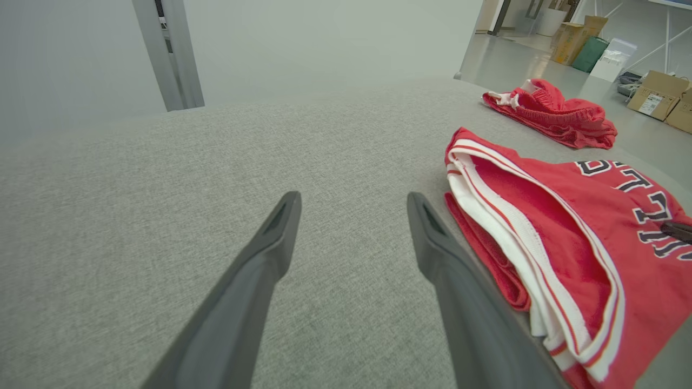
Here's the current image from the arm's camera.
Operator: How far is the garment at pixel x=568, y=232 from me, looking through this camera?
(A) 18 centimetres
(B) 39 centimetres
Robot: (A)
Operator: For this image, is the point at x=550, y=149 less than 52 centimetres away from the camera?
(A) No
(B) Yes
Robot: (B)
Operator: I'd like the distance from the camera to the point at x=638, y=59.
(A) 237 centimetres
(B) 388 centimetres
(C) 634 centimetres
Robot: (A)
Operator: In this photo, does the point at x=544, y=52 lie less than 460 centimetres from the point the shot was taken from?
(A) No
(B) Yes
Robot: (B)
